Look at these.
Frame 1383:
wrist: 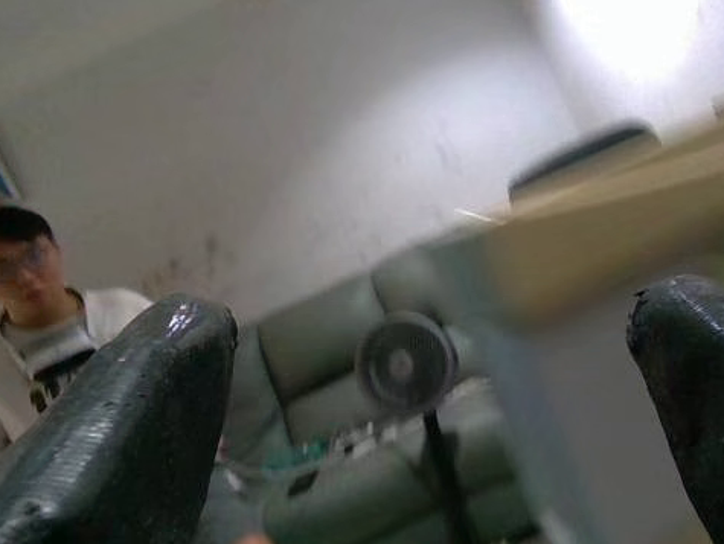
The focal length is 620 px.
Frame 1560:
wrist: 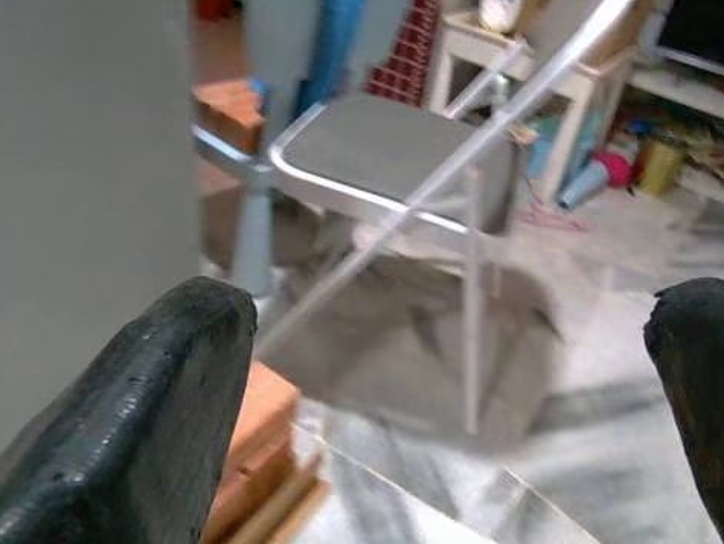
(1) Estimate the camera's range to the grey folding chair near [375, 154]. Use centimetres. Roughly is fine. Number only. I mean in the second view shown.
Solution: 98
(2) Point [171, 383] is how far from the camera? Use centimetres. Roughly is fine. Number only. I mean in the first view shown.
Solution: 7
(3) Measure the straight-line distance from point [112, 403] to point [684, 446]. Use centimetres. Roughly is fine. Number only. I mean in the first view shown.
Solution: 7
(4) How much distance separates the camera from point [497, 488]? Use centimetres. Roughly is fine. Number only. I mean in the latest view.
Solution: 100
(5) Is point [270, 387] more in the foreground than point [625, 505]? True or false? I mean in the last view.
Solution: True
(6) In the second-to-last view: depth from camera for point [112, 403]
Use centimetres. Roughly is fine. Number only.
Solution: 7
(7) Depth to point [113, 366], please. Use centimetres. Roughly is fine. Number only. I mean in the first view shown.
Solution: 7
